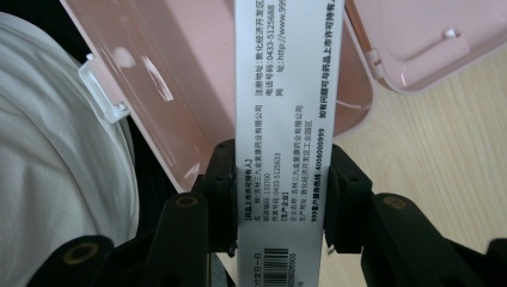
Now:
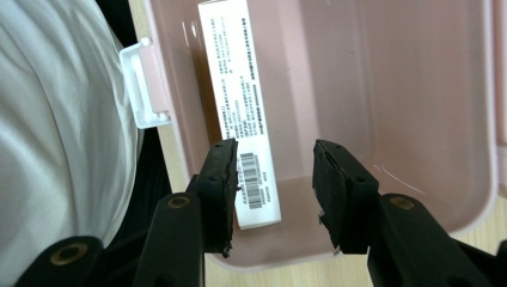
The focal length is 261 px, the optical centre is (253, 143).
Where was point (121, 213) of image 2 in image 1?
[136, 209]
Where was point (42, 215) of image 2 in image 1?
[71, 223]
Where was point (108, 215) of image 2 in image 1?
[125, 214]
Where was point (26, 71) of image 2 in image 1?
[17, 115]
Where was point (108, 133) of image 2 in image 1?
[101, 146]
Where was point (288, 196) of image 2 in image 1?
hidden
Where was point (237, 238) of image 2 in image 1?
hidden
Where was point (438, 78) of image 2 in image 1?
hidden
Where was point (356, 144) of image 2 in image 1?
hidden
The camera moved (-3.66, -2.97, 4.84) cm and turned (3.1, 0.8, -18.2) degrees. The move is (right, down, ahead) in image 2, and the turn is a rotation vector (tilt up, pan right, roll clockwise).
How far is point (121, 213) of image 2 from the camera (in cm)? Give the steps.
Same point in image 1: (136, 209)
Lens distortion: small
With the camera's turn undone = (136, 209) rotated by (-3.1, -0.8, 18.2) degrees = (113, 183)
Shift in y = 183 − 213 = -30 px
Pixels from centre = 183 − 143 = 40 px
Depth = (focal length × move down − pixels from centre × move ahead) / shift = (261 × (-2.97) − 40 × 4.84) / (-30) = (-775.17 − 193.6) / (-30) = -968.77 / (-30) = 32.3 cm
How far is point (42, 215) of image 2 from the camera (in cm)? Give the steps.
Same point in image 1: (71, 223)
Lens distortion: small
With the camera's turn undone = (71, 223) rotated by (-3.1, -0.8, 18.2) degrees = (45, 176)
Shift in y = 176 − 215 = -39 px
Pixels from centre = 176 − 143 = 33 px
Depth = (focal length × move down − pixels from centre × move ahead) / shift = (261 × (-2.97) − 33 × 4.84) / (-39) = (-775.17 − 159.72) / (-39) = -934.89 / (-39) = 24.0 cm
